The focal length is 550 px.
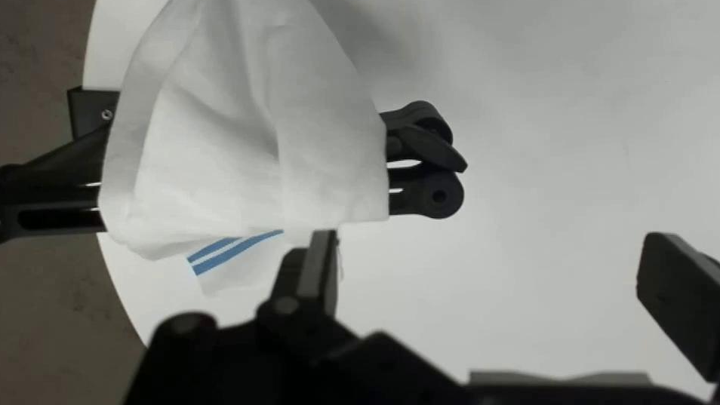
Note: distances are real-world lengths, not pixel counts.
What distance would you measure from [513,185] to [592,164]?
0.249 feet

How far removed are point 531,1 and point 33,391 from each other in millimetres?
1593

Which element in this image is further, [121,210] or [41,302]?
[41,302]

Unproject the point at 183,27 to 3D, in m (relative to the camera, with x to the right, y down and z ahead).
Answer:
(-0.094, -0.093, 0.297)

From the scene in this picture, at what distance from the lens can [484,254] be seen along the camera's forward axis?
1.822 feet

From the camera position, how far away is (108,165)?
280 mm

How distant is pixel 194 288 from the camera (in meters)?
0.577

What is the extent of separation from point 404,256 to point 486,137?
0.471 ft

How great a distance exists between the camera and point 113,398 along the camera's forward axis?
4.945ft

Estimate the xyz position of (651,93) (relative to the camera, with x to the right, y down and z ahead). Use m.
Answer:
(0.266, -0.100, 0.493)

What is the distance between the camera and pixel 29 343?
1457 millimetres

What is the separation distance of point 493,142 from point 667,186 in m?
0.176

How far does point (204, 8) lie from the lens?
0.966 feet

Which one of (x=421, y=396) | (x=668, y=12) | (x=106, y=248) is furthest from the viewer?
(x=106, y=248)

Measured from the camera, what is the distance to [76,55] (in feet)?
3.948

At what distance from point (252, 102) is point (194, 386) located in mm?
216

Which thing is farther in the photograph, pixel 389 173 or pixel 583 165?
pixel 583 165

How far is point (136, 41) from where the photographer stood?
494mm

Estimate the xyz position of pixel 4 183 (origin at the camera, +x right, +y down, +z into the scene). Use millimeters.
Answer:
(-195, -11, 312)

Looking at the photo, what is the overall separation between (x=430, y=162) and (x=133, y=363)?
1.411 meters

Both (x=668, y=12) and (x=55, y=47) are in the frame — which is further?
(x=55, y=47)

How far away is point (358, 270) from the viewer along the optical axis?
0.566 meters

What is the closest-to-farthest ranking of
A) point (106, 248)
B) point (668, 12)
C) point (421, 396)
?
point (421, 396) < point (668, 12) < point (106, 248)
